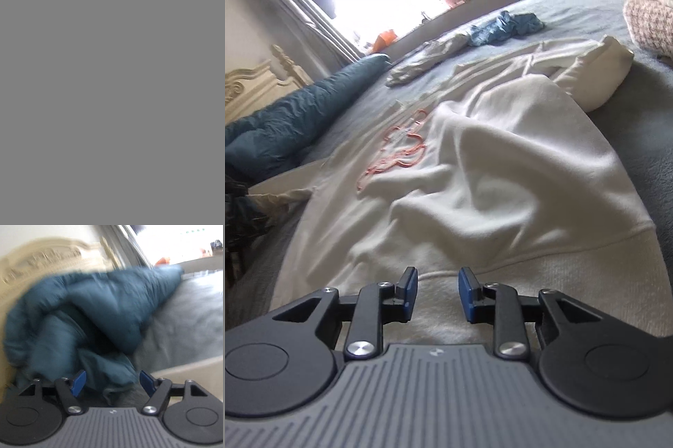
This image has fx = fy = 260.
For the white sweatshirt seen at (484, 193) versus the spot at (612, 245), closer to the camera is the spot at (612, 245).
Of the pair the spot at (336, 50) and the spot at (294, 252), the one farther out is the spot at (336, 50).
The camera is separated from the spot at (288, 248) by 16.4 inches.
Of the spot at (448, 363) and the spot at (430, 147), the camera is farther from the spot at (430, 147).
